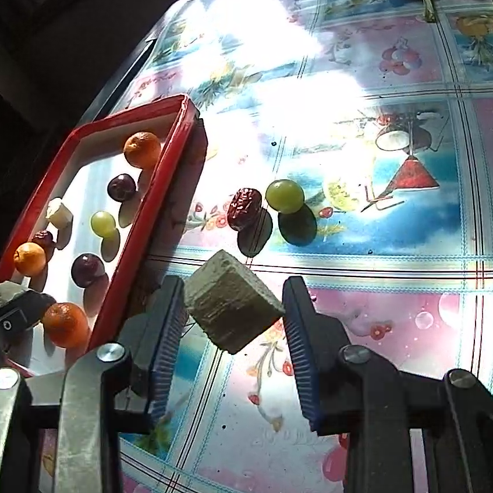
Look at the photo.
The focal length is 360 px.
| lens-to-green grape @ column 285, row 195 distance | 23cm |
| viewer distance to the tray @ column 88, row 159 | 43cm |
